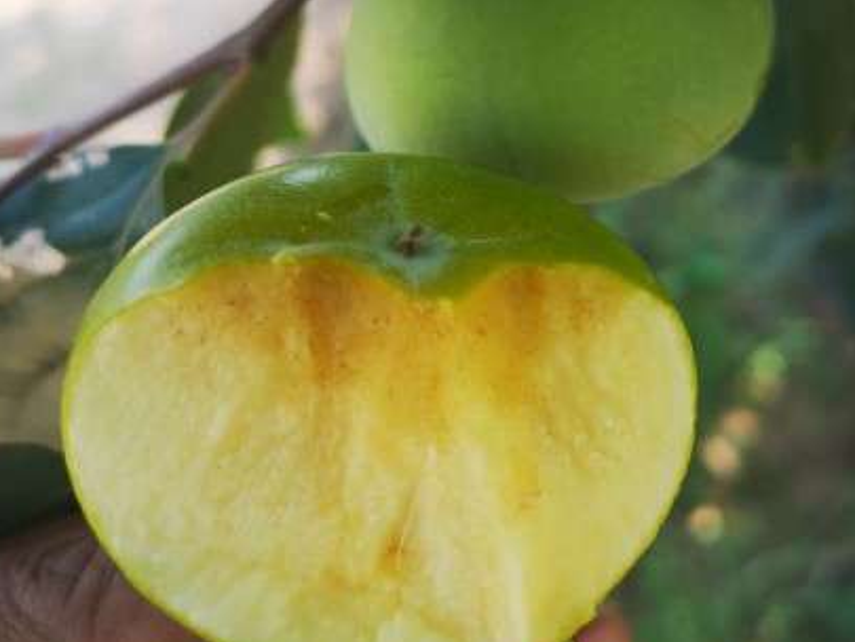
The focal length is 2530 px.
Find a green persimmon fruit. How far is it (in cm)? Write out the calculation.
Position in the image: (381, 423)
Opposite edges: (64, 423), (693, 419)
Size in pixels = √((693 - 64)² + (423 - 419)²) = 629 px
Real size ≈ 7.1 cm
Depth = focal length · real size / size in pixels = 2530 · 7.1 / 629 = 28.6 cm
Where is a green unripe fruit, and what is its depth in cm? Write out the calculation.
Position in the image: (566, 45)
Opposite edges: (347, 66), (769, 24)
Size in pixels = √((769 - 347)² + (66 - 24)²) = 424 px
Real size ≈ 5.2 cm
Depth = focal length · real size / size in pixels = 2530 · 5.2 / 424 = 31.0 cm
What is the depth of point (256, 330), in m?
0.290
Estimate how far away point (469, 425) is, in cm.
28.8
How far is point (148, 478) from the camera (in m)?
0.284
